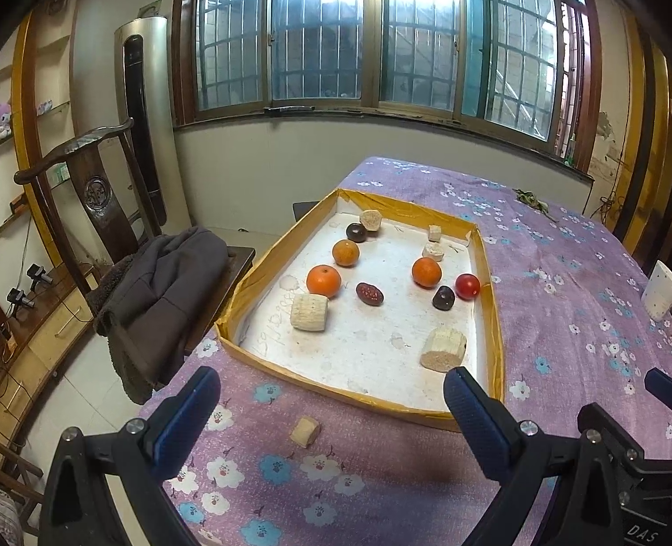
Q1. Depth reading at the red tomato @ (468, 287) in metres?
A1. Approximately 0.281 m

Q2. Distance, pixel (280, 194) to the red tomato @ (468, 287) in metres?
A2. Approximately 1.552 m

Q3. Please report the distance between the lens and the dark coat @ (158, 295). Answer in metres.
A3. Approximately 0.559 m

Q4. How far from the camera would you say the red date @ (369, 293) is in metres?
A4. Approximately 0.270 m

Q5. What is the depth value of pixel (519, 446) in metres?
A5. Approximately 0.053 m

Q6. Please report the distance between the lens and pixel (362, 158). Answer in metres.
A6. Approximately 1.398 m

